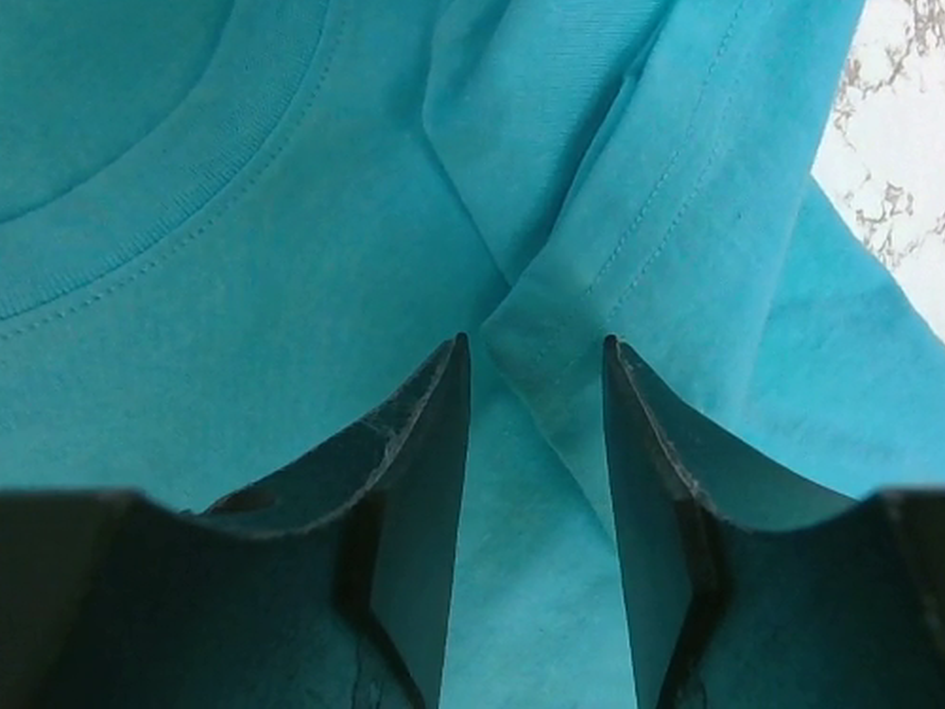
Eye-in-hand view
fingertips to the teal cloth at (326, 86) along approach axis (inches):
1.7
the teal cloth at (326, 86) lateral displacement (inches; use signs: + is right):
-1.7
